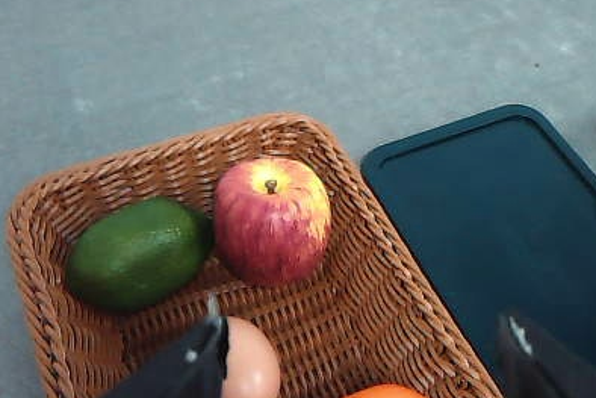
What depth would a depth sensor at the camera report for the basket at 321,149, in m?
roughly 0.450 m

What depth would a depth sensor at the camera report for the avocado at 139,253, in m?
roughly 0.384 m

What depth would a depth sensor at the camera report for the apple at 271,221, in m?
roughly 0.386 m

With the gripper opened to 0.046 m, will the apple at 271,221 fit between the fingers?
no

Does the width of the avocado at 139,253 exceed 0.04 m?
yes

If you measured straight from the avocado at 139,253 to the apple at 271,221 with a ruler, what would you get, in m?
roughly 0.075 m

